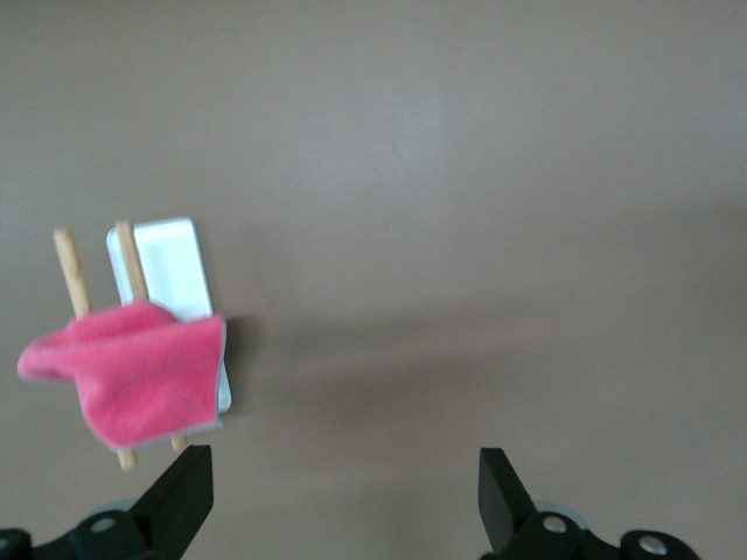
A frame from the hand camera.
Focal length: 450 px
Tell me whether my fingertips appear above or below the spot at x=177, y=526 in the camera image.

In the camera image, the fingertips are above the spot at x=177, y=526.

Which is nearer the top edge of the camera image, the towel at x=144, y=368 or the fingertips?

The towel at x=144, y=368 is closer to the top edge than the fingertips.

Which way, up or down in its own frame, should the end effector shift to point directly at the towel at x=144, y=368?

Move the gripper down.

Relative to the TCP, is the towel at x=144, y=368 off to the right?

No

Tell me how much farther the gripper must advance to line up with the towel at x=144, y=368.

Looks like 27.1 cm.

